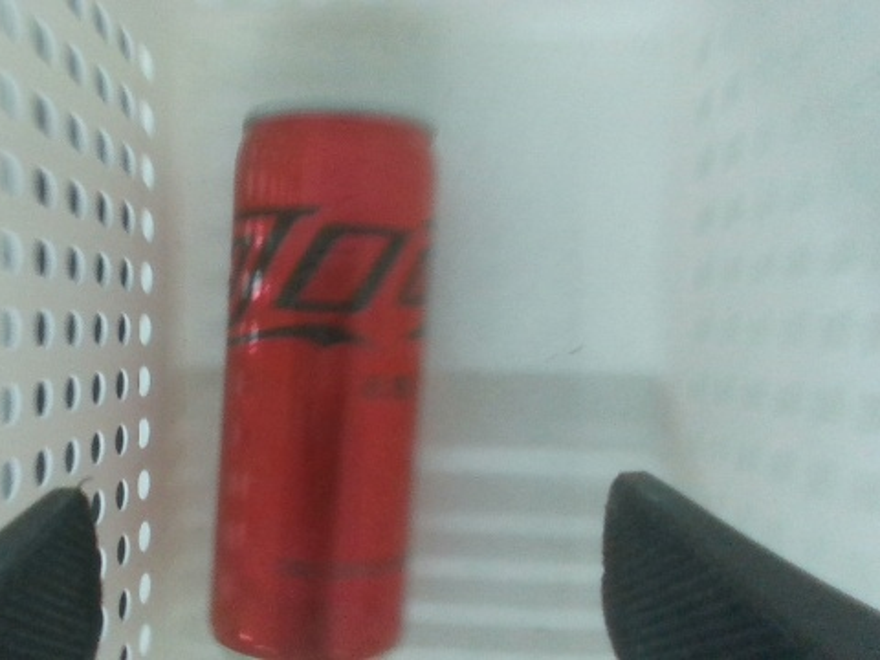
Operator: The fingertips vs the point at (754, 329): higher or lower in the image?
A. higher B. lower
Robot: B. lower
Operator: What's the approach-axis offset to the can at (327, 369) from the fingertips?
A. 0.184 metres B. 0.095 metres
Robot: B. 0.095 metres
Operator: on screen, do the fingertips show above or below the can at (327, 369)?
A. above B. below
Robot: B. below
